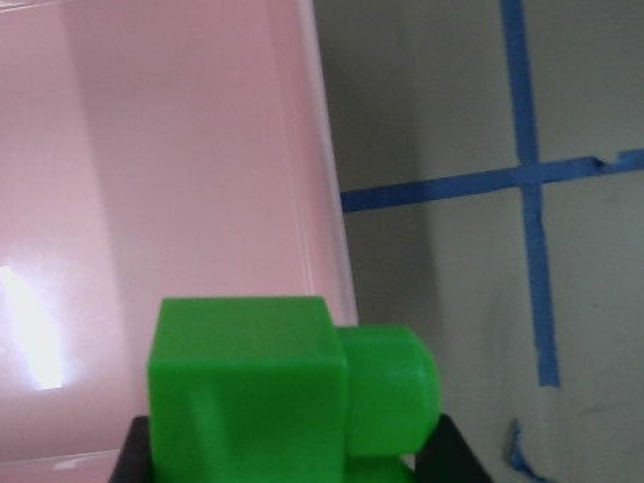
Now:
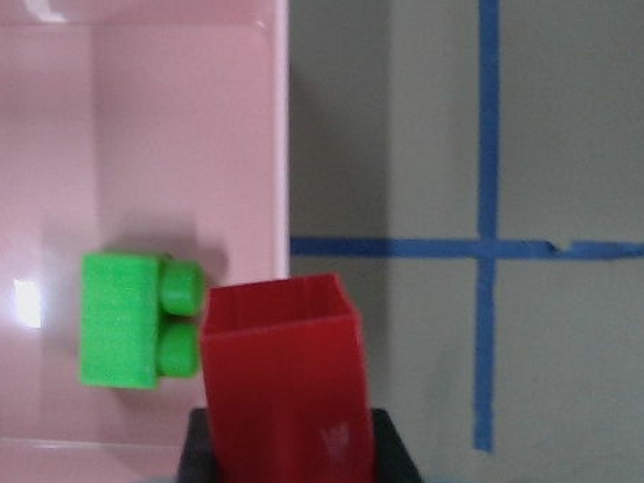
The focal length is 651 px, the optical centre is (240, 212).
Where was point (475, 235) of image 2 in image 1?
[516, 163]
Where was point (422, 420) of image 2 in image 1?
[483, 366]
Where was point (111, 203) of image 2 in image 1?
[114, 189]
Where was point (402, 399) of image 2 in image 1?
[459, 349]
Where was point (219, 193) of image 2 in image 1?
[232, 160]
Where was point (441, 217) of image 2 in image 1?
[477, 149]
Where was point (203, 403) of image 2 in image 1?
hidden
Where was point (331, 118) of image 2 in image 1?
[343, 57]
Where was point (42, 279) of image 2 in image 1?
[54, 284]
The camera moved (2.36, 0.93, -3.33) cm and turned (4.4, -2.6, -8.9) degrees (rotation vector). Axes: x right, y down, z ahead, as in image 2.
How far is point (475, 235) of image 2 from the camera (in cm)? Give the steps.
Match in image 1: (516, 163)
Lens distortion: small
Corrected for the turn = (516, 163) rotated by (-4.4, 2.6, 8.9) degrees = (552, 259)
Shift in x = 552 - 475 = 77 px
Pixels from centre = 552 - 240 = 312 px
Depth = (focal length * move right - pixels from centre * move ahead) / shift = (651 * 2.36 - 312 * (-3.33)) / 77 = (1536.36 - (-1038.96)) / 77 = 2575.32 / 77 = 33.4 cm
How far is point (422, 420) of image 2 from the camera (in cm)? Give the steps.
Match in image 1: (483, 366)
Lens distortion: small
Corrected for the turn = (483, 366) rotated by (-4.4, 2.6, 8.9) degrees = (491, 463)
Shift in x = 491 - 422 = 69 px
Pixels from centre = 491 - 240 = 251 px
Depth = (focal length * move right - pixels from centre * move ahead) / shift = (651 * 2.36 - 251 * (-3.33)) / 69 = (1536.36 - (-835.83)) / 69 = 2372.19 / 69 = 34.4 cm
